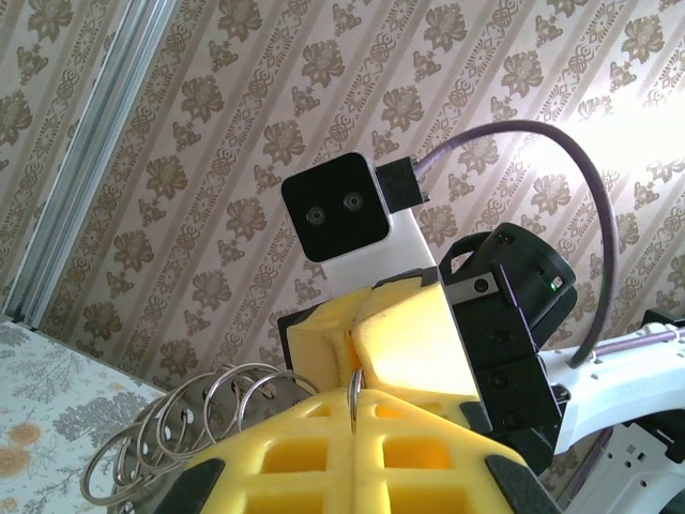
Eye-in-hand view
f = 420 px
Q1. Is the surface at (322, 144) further back in the scene than the small green lamp at (551, 283)? (yes/no)
A1. yes

Q2. Measure the straight-line distance from the small green lamp at (551, 283) to the surface at (322, 144). Tell me briefly.
A2. Around 49.5 centimeters.

Q3. What's the distance to the surface at (16, 281) from the camera position? Tell me briefly.
A3. About 65.4 centimeters.

Q4. What is the distance between the surface at (384, 334) and the surface at (177, 282), measured point to point? Tell me briefly.
A4. It comes to 66.1 centimeters.

Q5. Distance from the surface at (16, 281) to the surface at (84, 85)? Tell me briefly.
A5. I get 32.7 centimeters.

Q6. Depth reading at the surface at (84, 85)? Tell me briefly.
A6. I'd say 58.3 centimeters.

Q7. Of the surface at (273, 71) and the surface at (384, 334), which has the smaller depth? Tell me briefly.
A7. The surface at (384, 334), I think.

